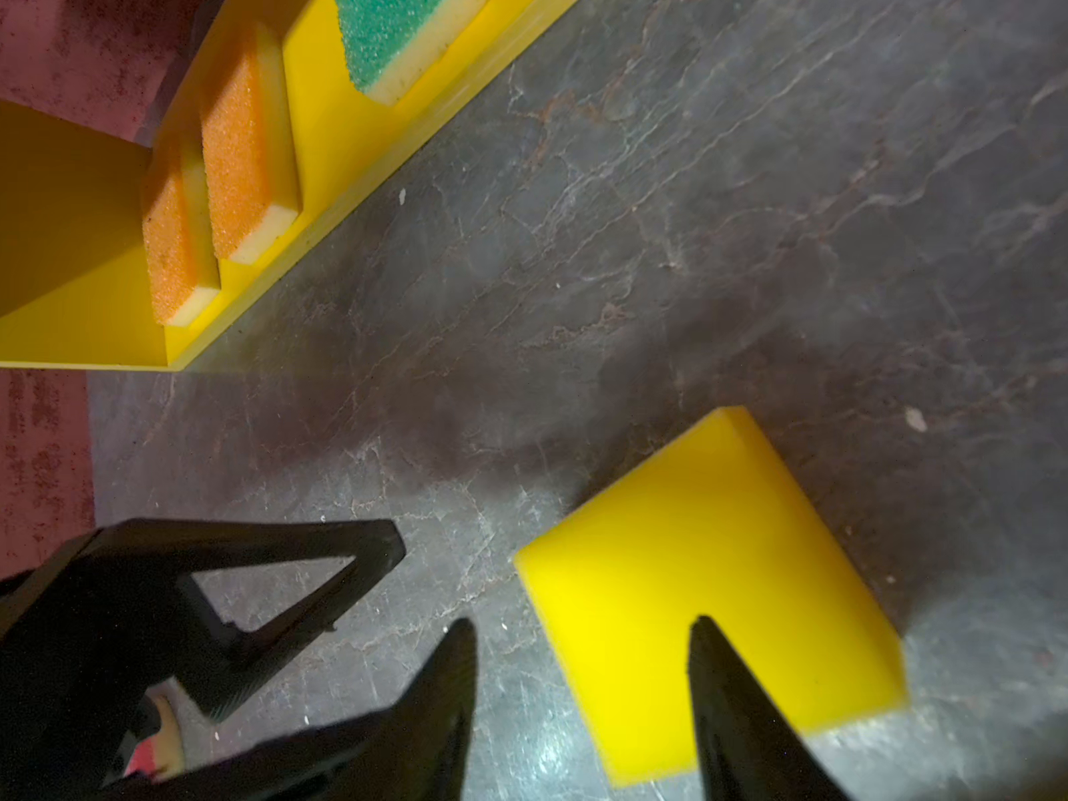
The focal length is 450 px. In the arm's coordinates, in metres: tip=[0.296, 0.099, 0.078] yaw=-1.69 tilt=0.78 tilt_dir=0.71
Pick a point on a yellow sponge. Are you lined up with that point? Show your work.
Yellow sponge: at (705, 535)
Where the gripper would land if it went straight down: (646, 588)
Offset right in the picture ≈ 0.016 m
Offset up in the picture ≈ 0.016 m
Picture right, in the arm's axes = (cos(yaw), sin(yaw)) = (cos(-1.69), sin(-1.69)) = (-0.119, -0.993)
Picture up, in the arm's axes = (-sin(yaw), cos(yaw)) = (0.993, -0.119)
Move = offset right × picture right + offset up × picture up = 0.016 × (-0.119, -0.993) + 0.016 × (0.993, -0.119) = (0.014, -0.018) m
Target = tip + move = (0.296, 0.099) + (0.014, -0.018) = (0.310, 0.081) m
Length of the move = √(0.014² + (-0.018)²) = 0.023 m
Lined up (within 0.02 m)? 0.023 ≥ 0.02, so no
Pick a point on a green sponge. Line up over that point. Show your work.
Green sponge: at (398, 35)
Where the gripper would land if it went straight down: (646, 588)
Offset right in the picture ≈ -0.106 m
Offset up in the picture ≈ 0.189 m
Picture right, in the arm's axes = (cos(yaw), sin(yaw)) = (cos(-1.69), sin(-1.69)) = (-0.119, -0.993)
Picture up, in the arm's axes = (-sin(yaw), cos(yaw)) = (0.993, -0.119)
Move = offset right × picture right + offset up × picture up = -0.106 × (-0.119, -0.993) + 0.189 × (0.993, -0.119) = (0.200, 0.083) m
Target = tip + move = (0.296, 0.099) + (0.200, 0.083) = (0.496, 0.182) m
Length of the move = √(0.200² + 0.083²) = 0.217 m
Lined up to begin with (within 0.02 m)? 0.217 ≥ 0.02, so no
